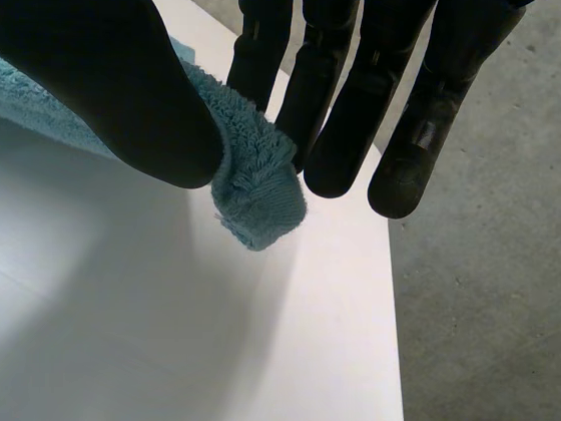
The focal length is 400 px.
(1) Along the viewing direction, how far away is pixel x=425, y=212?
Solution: 0.734 m
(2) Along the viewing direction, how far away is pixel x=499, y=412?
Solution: 0.989 m
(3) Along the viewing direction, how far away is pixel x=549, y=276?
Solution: 0.748 m
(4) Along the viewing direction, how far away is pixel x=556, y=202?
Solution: 0.672 m
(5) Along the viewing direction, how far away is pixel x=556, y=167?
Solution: 0.641 m
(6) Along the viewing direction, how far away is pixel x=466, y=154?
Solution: 0.660 m
